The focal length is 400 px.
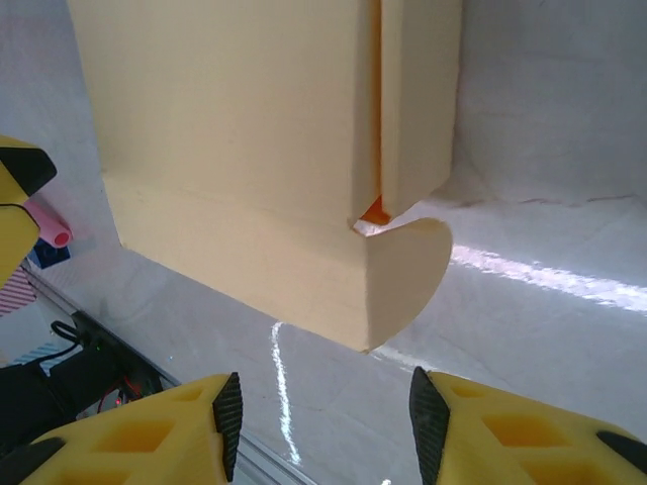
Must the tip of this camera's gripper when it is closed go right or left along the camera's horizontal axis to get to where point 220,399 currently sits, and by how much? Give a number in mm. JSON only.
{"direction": "left", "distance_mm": 21}

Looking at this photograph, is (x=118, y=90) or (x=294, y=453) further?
(x=294, y=453)

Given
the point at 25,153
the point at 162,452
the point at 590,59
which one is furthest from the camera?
the point at 25,153

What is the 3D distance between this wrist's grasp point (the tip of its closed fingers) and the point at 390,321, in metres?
0.032

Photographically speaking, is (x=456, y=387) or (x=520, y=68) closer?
(x=456, y=387)

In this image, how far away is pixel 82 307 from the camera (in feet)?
1.699

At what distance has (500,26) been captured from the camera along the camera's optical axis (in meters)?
0.110

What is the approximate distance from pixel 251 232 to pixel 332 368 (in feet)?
0.408

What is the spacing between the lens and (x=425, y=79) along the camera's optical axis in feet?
0.332

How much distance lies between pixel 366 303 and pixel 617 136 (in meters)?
0.080

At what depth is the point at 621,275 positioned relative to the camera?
0.380ft

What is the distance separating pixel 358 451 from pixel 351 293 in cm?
17.3

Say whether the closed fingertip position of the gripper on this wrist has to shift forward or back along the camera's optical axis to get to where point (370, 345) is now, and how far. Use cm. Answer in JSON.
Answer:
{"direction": "forward", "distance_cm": 2.0}

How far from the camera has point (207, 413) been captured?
0.070m

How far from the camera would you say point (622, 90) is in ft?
0.326

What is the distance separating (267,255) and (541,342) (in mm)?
101

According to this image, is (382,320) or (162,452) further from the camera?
(382,320)

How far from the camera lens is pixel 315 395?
24.5 cm

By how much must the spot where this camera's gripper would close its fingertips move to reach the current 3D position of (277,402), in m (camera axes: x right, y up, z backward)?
(-0.031, -0.078, -0.188)

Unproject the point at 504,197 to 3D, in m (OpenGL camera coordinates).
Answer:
(0.060, 0.015, -0.128)

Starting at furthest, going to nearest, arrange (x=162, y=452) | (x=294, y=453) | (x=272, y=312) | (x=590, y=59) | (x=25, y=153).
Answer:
(x=294, y=453) → (x=25, y=153) → (x=272, y=312) → (x=590, y=59) → (x=162, y=452)

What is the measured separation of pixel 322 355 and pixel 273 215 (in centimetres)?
12.9

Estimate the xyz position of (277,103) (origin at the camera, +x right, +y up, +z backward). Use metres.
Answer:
(-0.011, 0.037, -0.104)

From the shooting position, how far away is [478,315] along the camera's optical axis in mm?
151

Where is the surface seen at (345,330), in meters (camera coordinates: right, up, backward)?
(0.008, -0.025, -0.116)

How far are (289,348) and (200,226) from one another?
123 mm

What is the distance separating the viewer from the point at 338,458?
258 mm
